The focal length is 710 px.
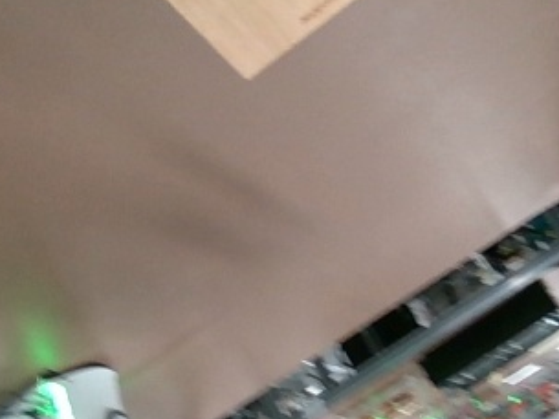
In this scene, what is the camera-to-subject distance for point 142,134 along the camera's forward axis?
32.23 inches

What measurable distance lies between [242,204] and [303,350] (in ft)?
2.515

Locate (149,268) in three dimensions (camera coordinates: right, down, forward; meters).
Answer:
(-0.192, 0.089, 1.060)

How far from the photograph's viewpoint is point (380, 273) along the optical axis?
1.518 metres

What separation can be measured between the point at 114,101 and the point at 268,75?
0.179 meters

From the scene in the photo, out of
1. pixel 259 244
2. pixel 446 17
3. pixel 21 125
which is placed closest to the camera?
pixel 21 125

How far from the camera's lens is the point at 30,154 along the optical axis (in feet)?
2.505

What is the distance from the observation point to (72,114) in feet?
2.448

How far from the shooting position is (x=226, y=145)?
0.906 meters

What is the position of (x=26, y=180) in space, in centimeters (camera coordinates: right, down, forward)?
(-27.2, -2.9, 79.0)

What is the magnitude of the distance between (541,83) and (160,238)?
25.77 inches

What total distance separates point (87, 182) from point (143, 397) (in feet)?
2.550

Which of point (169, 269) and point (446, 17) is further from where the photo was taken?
point (169, 269)

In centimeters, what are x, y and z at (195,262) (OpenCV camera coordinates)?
(-13.0, 8.4, 110.7)

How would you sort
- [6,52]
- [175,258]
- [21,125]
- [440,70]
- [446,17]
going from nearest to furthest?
1. [6,52]
2. [21,125]
3. [446,17]
4. [440,70]
5. [175,258]

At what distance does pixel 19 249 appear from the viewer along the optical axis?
2.891ft

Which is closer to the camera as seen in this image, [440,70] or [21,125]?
[21,125]

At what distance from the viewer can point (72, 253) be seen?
0.939 m

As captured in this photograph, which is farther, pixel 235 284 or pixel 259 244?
pixel 235 284

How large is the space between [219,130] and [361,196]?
381mm

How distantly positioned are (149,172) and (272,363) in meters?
0.907

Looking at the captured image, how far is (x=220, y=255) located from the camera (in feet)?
3.701

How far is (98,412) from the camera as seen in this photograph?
3.891ft
